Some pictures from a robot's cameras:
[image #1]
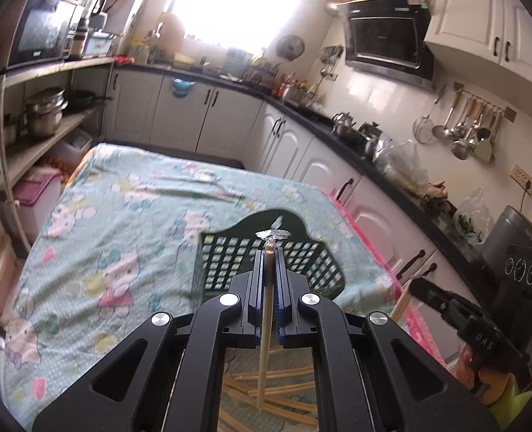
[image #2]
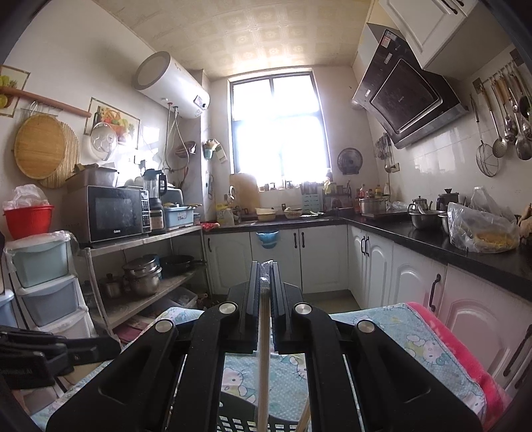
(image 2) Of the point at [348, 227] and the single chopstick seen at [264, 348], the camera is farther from the point at [348, 227].
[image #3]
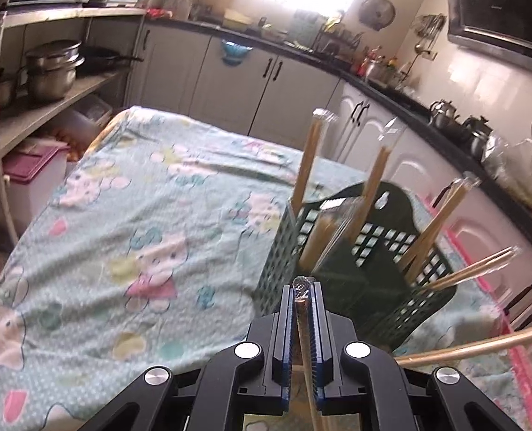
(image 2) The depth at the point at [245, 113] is 236.0cm.
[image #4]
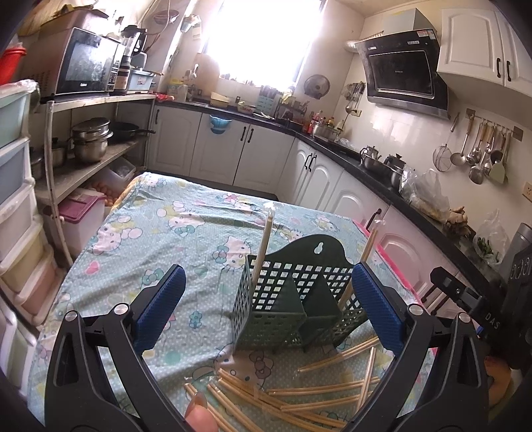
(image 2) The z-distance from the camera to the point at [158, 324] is 6.4cm.
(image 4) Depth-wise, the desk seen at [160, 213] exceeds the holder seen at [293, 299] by 20.1cm.
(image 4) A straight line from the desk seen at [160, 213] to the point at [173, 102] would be 138.7cm long.
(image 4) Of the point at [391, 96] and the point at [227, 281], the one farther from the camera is the point at [391, 96].
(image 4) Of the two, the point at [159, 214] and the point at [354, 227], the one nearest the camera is the point at [159, 214].
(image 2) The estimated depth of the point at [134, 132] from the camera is 134.7cm.
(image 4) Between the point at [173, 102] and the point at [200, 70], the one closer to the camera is the point at [173, 102].
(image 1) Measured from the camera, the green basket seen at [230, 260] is 26.7cm away.
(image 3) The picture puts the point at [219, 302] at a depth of 27.8cm.
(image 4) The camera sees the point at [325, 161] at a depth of 121.6cm.
